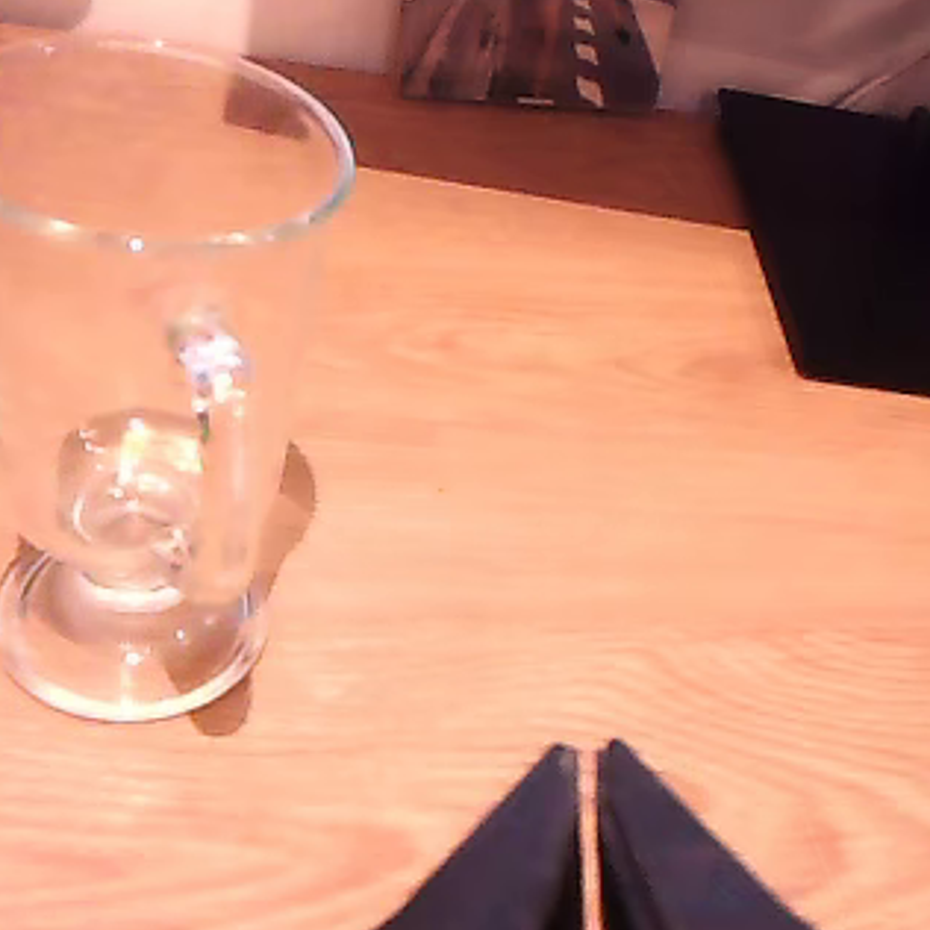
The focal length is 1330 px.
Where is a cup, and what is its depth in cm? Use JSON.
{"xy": [142, 375], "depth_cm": 19.8}
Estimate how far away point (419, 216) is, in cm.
42.6
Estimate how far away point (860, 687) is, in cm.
31.2
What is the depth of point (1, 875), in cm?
23.1
